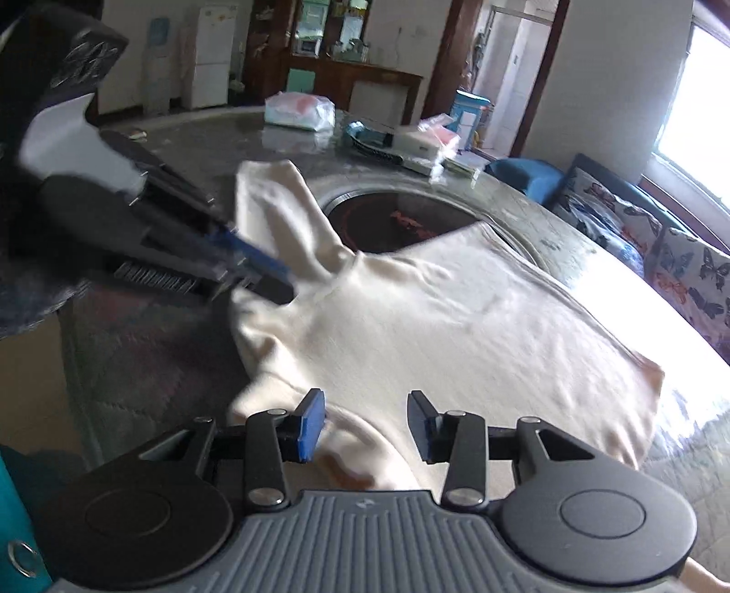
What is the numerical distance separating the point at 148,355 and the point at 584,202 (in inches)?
78.38

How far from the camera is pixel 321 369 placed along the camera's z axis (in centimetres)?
19.9

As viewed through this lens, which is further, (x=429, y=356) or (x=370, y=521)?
(x=429, y=356)

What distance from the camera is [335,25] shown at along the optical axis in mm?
2519

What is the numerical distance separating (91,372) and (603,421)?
372mm

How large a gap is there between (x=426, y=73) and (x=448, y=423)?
2.85 metres

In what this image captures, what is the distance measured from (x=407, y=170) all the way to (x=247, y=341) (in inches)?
17.17

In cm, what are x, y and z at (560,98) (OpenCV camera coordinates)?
(124.4, -139.0, 157.2)

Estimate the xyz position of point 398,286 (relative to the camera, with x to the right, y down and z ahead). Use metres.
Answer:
(0.027, -0.025, 0.281)

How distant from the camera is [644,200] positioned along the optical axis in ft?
4.49

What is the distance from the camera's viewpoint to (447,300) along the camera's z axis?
0.28 m

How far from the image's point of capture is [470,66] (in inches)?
120.92

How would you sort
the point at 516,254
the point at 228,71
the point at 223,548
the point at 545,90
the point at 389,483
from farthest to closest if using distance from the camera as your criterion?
the point at 228,71
the point at 545,90
the point at 516,254
the point at 389,483
the point at 223,548

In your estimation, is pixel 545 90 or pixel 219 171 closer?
pixel 219 171

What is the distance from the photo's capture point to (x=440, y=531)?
4.8 cm

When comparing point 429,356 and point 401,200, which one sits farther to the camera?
point 401,200

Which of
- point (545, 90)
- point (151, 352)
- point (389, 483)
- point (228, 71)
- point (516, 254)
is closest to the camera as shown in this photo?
point (389, 483)

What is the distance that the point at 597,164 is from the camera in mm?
1527

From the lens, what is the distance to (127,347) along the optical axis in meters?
0.19

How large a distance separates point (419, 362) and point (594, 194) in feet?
6.28

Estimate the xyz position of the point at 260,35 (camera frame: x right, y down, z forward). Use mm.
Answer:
(-1398, -3744, 3199)

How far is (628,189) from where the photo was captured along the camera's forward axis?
56.11 inches

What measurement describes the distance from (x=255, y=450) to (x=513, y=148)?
8.109ft
